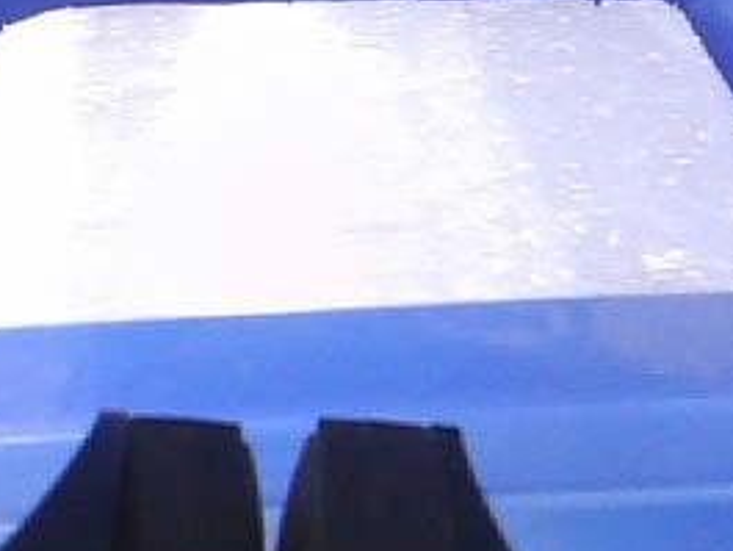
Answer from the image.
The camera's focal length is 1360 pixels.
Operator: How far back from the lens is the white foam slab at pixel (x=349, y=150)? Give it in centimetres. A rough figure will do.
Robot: Measured from the camera, the white foam slab at pixel (x=349, y=150) is 41 centimetres away.
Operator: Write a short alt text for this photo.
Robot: A gripper's view of a shiny white area bordered by blue.
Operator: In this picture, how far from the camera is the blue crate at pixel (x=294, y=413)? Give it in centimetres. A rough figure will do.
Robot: The camera is separated from the blue crate at pixel (x=294, y=413) by 17 centimetres.
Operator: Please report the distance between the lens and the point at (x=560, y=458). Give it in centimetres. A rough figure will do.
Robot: From the look of it, the point at (x=560, y=458) is 17 centimetres from the camera.
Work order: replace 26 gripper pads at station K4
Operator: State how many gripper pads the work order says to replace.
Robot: 26 gripper pads
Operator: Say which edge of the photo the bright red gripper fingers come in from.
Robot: The bottom edge, but they're black, not red.
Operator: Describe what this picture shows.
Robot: Two dark gripper fingers reach in from the bottom of the view, in front of a blue surface with a large, bright white, glossy-looking area beyond it.
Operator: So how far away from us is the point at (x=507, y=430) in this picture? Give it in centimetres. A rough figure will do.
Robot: Measured from the camera, the point at (x=507, y=430) is 17 centimetres away.
